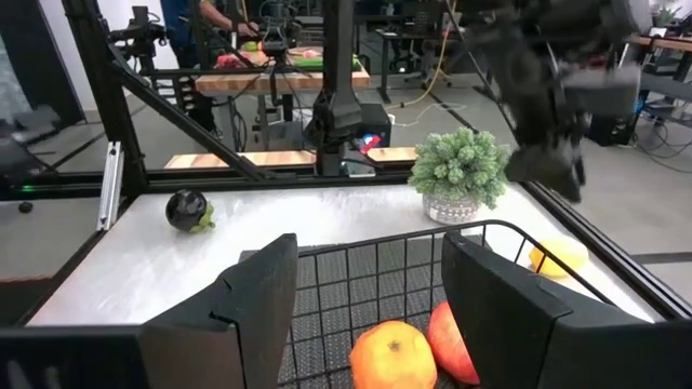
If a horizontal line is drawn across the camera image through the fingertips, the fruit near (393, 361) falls below it.
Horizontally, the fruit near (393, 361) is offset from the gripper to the right.
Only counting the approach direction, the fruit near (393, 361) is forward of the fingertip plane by 0.119 m.
